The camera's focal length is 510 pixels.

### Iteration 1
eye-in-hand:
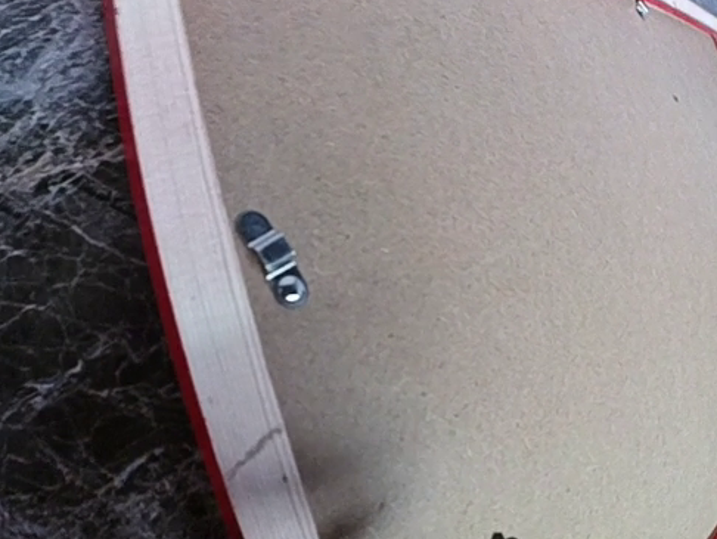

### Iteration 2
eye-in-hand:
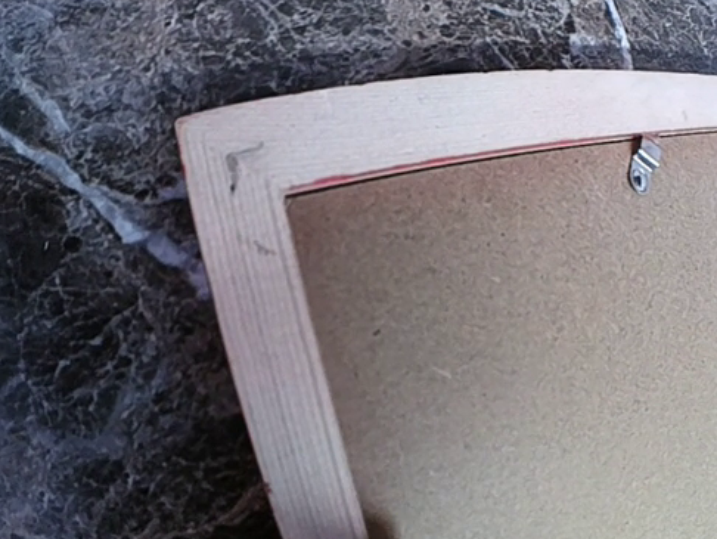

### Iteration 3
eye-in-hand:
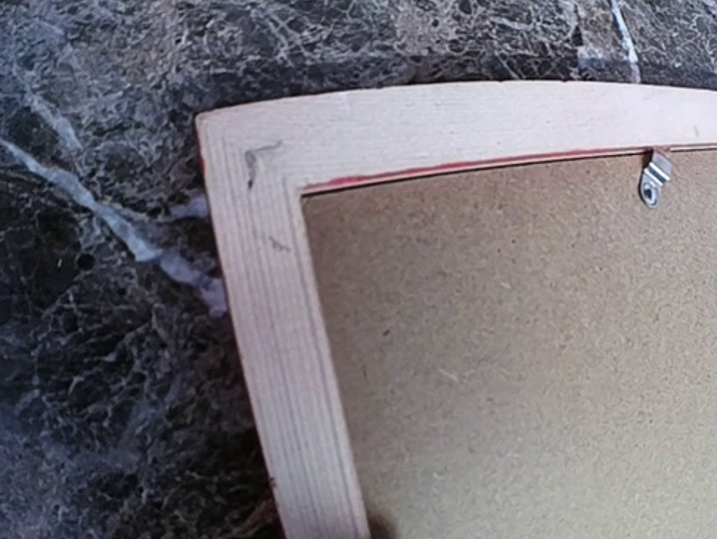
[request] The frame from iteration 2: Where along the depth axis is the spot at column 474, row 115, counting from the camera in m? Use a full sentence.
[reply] From the look of it, the spot at column 474, row 115 is 0.097 m from the camera.
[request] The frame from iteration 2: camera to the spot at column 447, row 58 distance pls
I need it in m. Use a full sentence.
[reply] The camera sees the spot at column 447, row 58 at a depth of 0.114 m.
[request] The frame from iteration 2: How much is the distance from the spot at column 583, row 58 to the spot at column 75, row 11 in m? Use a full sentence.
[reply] As the crow flies, the spot at column 583, row 58 to the spot at column 75, row 11 is 0.131 m.
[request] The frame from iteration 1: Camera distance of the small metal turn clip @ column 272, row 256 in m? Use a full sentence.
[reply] From the lens, the small metal turn clip @ column 272, row 256 is about 0.115 m away.
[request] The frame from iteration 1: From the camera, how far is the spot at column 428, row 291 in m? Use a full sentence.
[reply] The depth at the spot at column 428, row 291 is 0.135 m.
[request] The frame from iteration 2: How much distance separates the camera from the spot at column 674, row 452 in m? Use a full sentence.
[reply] Measured from the camera, the spot at column 674, row 452 is 0.117 m away.
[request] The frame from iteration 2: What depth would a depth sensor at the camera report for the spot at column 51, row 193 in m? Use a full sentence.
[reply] The picture puts the spot at column 51, row 193 at a depth of 0.086 m.
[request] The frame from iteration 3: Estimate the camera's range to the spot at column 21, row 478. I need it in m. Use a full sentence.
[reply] The range from the camera to the spot at column 21, row 478 is 0.082 m.
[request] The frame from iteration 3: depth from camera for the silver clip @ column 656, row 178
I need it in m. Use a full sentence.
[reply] The silver clip @ column 656, row 178 appears at a camera distance of 0.118 m.
